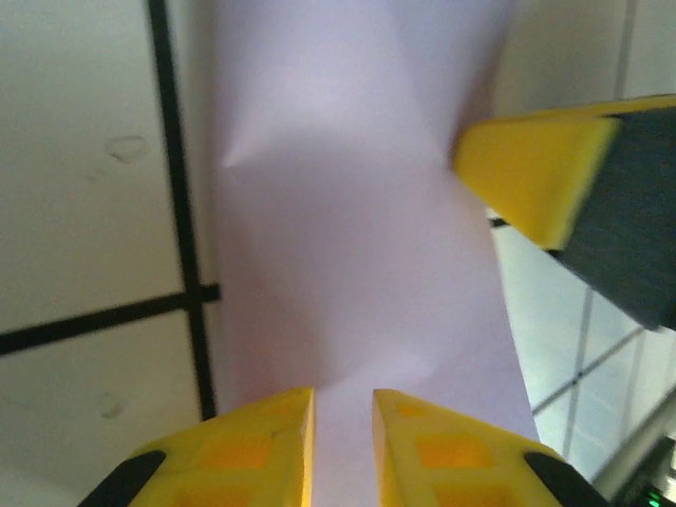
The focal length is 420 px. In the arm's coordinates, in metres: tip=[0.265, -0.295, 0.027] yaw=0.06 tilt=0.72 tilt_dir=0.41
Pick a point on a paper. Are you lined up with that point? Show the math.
Paper: at (360, 285)
Where the gripper would land if lowered straight down: (298, 377)
Error right in the picture ≈ 0.020 m
Error up in the picture ≈ 0.021 m
Picture right, in the arm's axes = (cos(yaw), sin(yaw)) = (cos(0.06), sin(0.06)) = (0.998, 0.060)
Picture up, in the arm's axes = (-sin(yaw), cos(yaw)) = (-0.060, 0.998)
Move = error right × picture right + error up × picture up = 0.020 × (0.998, 0.060) + 0.021 × (-0.060, 0.998) = (0.019, 0.022) m
New position = tip + move = (0.265, -0.295) + (0.019, 0.022) = (0.284, -0.273) m
Length of the move = √(0.019² + 0.022²) = 0.029 m
Lined up (within 0.02 m)? 0.029 ≥ 0.02, so no
